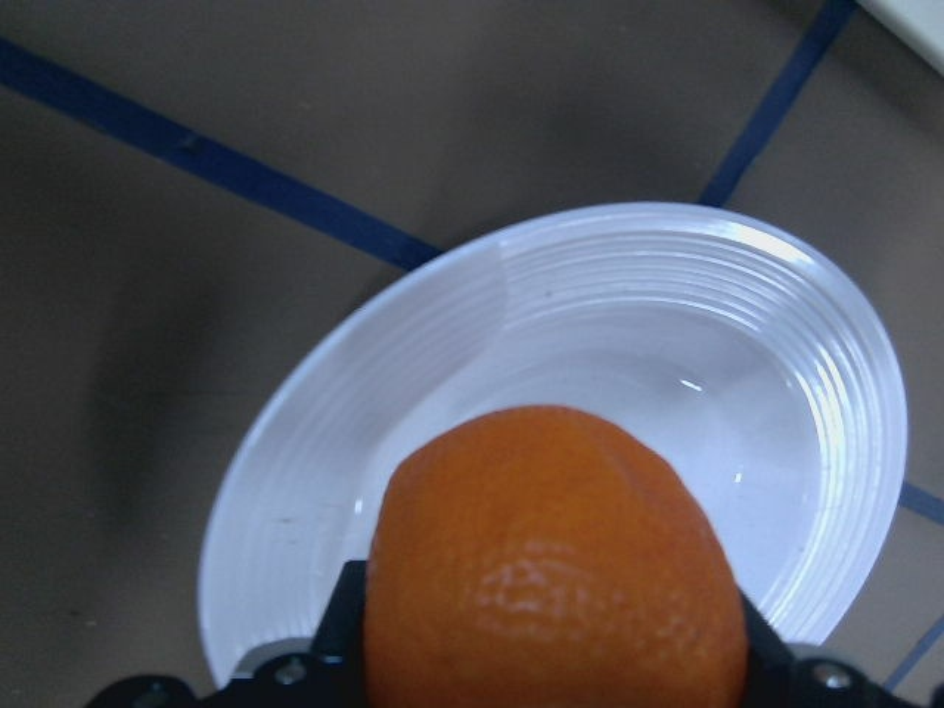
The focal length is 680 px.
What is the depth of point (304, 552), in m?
0.19
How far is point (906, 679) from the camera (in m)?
0.33
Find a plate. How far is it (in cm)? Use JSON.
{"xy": [686, 323], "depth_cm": 19.8}
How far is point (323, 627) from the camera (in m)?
0.12
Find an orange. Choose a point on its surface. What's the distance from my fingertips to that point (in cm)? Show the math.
Where the fingertips would meet: pixel (528, 601), depth: about 16.0 cm
Orange: pixel (549, 568), depth: about 10.6 cm
Forward = object depth - fingertip depth = 10.6 - 16.0 = -5.4 cm
Right of the fingertips: about -0.1 cm
Down from the fingertips: about -2.5 cm
Total distance = sqrt(forward^2 + right^2 + down^2) = sqrt((-5.4)^2 + (-0.1)^2 + (-2.5)^2) = 6.0 cm
